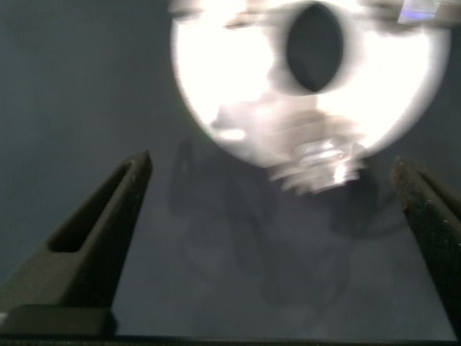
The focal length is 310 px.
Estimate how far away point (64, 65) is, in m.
0.179
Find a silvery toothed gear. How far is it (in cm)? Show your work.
Position in the image: (298, 131)
Edges: (183, 96), (432, 96)
Size in the image = 432 − 183 = 249 px
Actual size ≈ 14.8 cm
Distance from the camera = focal length × actual size ÷ size in the image = 310 × 14.8 ÷ 249 = 18.4 cm
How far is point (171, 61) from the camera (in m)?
0.179
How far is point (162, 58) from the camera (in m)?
0.178
